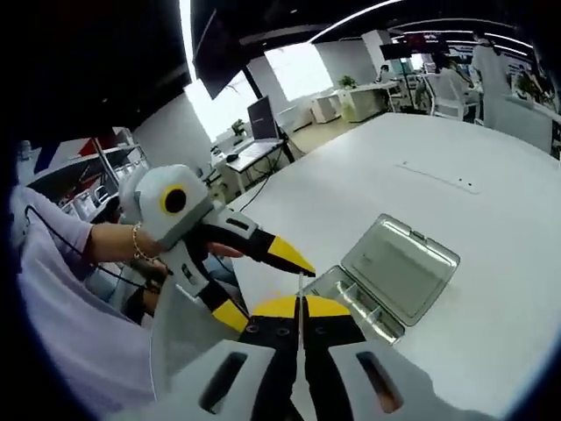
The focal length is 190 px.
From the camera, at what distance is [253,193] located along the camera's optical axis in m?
0.778

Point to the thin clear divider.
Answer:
[300,285]

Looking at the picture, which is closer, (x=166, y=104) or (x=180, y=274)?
(x=180, y=274)

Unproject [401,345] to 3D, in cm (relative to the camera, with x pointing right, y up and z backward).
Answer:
(15.5, -18.9, -18.1)

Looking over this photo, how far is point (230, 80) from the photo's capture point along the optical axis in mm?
685

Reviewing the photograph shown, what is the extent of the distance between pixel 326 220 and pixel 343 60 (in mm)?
6104

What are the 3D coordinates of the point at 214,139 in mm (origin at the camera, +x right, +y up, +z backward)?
(-1920, 1787, -3891)

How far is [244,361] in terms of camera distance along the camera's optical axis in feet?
0.149

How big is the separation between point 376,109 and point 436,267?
14.657ft

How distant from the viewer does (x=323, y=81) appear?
4.250 m

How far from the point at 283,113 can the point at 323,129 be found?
210.8 cm

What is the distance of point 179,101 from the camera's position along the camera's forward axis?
3.156 m

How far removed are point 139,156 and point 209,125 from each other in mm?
1955

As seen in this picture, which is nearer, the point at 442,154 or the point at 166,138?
the point at 442,154

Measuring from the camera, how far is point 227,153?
222.8 cm

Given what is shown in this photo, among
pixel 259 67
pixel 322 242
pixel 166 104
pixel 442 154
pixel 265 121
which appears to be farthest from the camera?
pixel 259 67

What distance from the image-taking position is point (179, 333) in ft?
0.704

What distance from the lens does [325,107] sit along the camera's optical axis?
409.5cm
